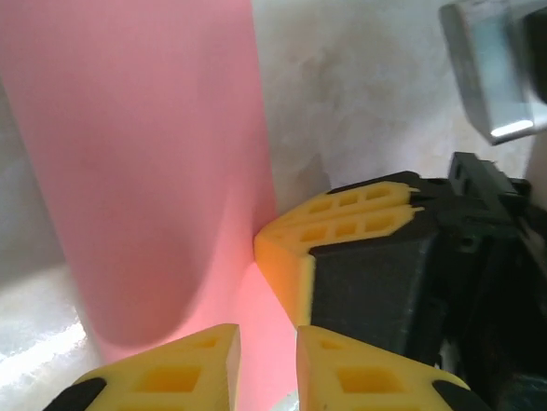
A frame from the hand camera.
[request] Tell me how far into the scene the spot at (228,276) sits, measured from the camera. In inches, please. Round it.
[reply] About 6 in from the camera.
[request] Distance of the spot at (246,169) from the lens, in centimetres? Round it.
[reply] Roughly 14 cm from the viewpoint.
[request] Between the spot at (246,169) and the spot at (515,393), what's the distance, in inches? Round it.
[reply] Close to 4 in.
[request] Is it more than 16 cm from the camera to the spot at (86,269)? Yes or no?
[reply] no
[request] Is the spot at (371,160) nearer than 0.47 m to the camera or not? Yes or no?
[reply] yes
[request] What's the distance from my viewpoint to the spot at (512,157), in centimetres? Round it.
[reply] It's 33 cm away.
